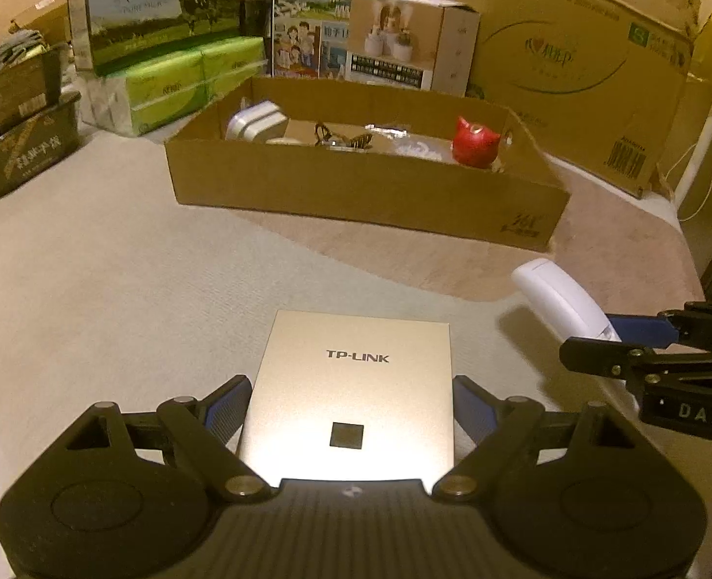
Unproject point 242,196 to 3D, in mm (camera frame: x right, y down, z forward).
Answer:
(-93, -76, 283)

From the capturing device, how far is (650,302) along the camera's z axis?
10.46 inches

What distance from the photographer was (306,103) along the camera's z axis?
414 mm

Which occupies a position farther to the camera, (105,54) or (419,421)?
(105,54)

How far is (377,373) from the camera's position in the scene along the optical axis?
147 mm

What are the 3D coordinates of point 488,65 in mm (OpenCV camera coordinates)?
(195, -328, 434)

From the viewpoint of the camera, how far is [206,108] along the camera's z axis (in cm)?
30.0

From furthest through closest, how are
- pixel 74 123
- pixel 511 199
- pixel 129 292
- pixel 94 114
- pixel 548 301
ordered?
pixel 94 114 > pixel 74 123 > pixel 511 199 > pixel 129 292 > pixel 548 301

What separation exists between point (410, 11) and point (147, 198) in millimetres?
356

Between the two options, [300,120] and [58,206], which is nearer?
[58,206]

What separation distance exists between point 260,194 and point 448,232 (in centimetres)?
15.6

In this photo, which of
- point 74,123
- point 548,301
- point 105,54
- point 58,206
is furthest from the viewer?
point 74,123

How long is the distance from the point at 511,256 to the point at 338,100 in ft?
0.937

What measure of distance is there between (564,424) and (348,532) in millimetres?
66

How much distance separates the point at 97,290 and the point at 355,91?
14.03 inches

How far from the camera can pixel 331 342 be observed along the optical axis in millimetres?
157

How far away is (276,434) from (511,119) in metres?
0.419

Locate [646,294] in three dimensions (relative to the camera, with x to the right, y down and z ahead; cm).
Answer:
(28.5, 0.4, 27.3)

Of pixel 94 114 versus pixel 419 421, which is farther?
pixel 94 114

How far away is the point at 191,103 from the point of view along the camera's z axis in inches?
17.50

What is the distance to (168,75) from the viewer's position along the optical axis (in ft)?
1.258

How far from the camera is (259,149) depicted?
249 mm

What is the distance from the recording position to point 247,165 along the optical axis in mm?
261
